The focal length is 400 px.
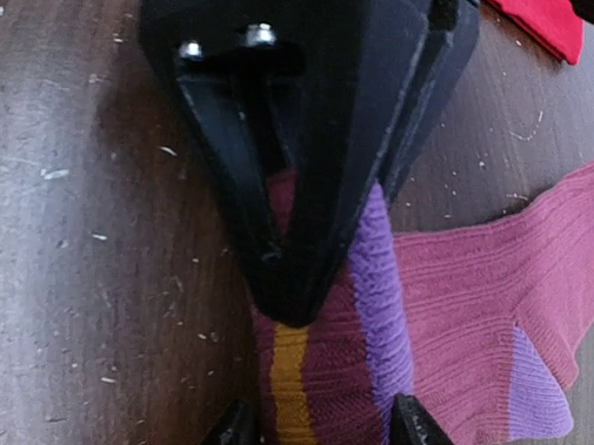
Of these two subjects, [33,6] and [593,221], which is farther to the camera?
[593,221]

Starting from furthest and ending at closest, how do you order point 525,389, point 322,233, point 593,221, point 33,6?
1. point 593,221
2. point 525,389
3. point 33,6
4. point 322,233

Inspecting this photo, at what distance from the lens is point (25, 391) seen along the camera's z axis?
3.04 inches

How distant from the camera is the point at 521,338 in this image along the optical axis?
135mm

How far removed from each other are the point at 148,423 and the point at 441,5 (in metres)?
0.117

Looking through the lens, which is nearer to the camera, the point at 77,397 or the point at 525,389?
the point at 77,397

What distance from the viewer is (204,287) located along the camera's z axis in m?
0.104

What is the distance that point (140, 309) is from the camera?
0.096 m

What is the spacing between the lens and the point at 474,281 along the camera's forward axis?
133 millimetres

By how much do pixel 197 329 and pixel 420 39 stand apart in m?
0.086

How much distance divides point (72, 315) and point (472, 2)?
12.0cm

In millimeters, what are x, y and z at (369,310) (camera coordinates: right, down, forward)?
(15, 18, 81)

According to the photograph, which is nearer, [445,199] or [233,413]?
[233,413]

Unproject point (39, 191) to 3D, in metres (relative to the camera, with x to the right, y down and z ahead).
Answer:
(-0.068, -0.007, 0.091)

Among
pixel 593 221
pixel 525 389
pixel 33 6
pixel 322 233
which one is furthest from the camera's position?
pixel 593 221

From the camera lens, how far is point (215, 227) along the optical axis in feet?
0.360

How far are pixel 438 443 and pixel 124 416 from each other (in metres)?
0.074

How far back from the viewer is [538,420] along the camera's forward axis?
4.84 inches

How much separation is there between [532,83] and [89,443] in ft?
0.931

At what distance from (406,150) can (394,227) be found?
5.8 centimetres

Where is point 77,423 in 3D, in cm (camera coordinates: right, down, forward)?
(-5.5, 5.0, 8.1)

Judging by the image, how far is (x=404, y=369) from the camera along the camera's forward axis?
0.084 meters

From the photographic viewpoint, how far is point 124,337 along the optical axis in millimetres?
92
